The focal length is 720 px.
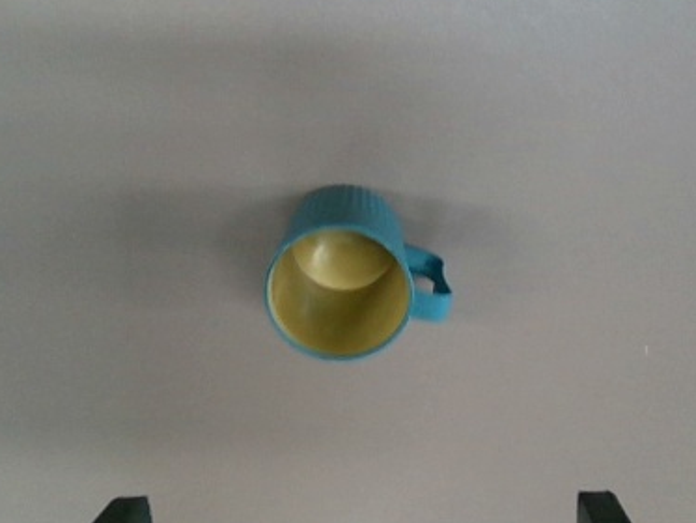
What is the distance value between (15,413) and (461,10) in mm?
421

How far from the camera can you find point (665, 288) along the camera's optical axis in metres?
0.485

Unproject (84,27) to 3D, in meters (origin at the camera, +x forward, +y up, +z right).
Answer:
(0.446, 0.142, -0.158)

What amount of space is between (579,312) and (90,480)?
0.384 meters

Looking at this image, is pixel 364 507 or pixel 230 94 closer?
pixel 230 94

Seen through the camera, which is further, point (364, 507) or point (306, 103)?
point (364, 507)

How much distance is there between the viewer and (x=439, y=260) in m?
0.479

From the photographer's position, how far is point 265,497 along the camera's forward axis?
563 mm

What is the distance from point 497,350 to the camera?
50.8 centimetres

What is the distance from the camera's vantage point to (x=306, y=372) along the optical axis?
1.717 ft

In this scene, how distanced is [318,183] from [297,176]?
0.014 meters

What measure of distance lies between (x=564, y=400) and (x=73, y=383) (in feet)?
1.162

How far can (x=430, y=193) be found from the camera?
0.471m

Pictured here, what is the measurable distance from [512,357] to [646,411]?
0.370 ft

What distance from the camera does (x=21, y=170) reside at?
0.481 meters

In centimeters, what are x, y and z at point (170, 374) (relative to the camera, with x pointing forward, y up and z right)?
(52.9, -8.0, -12.5)

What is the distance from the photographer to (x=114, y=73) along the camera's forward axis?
0.455m

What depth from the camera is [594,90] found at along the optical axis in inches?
17.34

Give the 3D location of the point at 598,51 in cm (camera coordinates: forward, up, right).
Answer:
(43.2, 13.0, 15.5)

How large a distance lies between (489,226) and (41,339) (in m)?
0.320

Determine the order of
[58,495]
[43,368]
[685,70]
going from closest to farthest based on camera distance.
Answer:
[685,70] < [43,368] < [58,495]

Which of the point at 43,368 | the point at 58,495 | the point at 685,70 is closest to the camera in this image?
the point at 685,70
